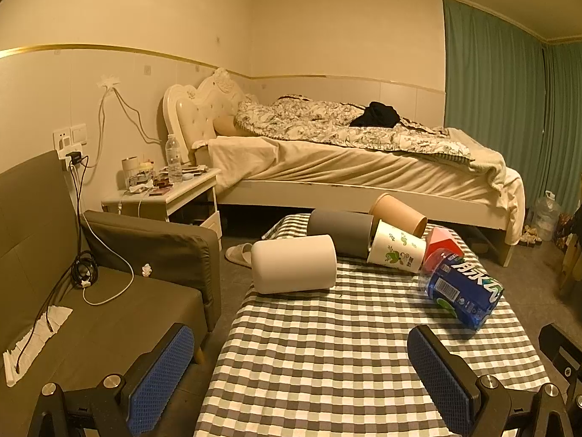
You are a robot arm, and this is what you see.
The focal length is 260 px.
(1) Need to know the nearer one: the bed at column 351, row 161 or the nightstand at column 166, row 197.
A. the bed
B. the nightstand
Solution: B
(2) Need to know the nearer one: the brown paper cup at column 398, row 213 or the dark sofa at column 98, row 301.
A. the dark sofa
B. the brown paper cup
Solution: B
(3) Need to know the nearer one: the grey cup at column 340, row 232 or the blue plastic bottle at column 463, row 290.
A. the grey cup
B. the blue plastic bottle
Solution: B
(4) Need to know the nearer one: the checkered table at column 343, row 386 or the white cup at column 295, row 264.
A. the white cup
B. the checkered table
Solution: B
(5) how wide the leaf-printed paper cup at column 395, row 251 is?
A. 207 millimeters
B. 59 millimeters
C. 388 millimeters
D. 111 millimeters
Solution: B
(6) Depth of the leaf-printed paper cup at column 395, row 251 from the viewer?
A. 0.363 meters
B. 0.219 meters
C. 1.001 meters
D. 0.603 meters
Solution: A
